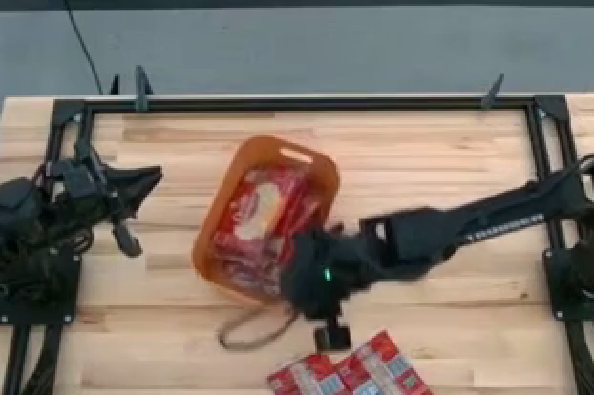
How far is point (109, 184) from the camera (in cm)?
86.1
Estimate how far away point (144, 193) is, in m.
0.870
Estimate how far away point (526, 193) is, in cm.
68.4
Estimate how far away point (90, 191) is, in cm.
78.6
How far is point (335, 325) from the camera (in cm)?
81.9
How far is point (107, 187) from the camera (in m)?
0.864
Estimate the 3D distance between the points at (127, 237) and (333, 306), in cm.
29.4
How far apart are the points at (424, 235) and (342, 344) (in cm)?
20.0
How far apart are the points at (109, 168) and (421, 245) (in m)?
0.442
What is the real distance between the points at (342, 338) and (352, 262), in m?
0.137
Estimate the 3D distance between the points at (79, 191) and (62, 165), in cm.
4.8
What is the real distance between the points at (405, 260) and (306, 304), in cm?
14.3
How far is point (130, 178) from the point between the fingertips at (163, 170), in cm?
4.6
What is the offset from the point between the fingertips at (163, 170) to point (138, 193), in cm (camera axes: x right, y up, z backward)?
-2.9, -3.3, 2.3
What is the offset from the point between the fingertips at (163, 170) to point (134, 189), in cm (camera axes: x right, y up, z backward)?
-3.4, -2.8, 2.5
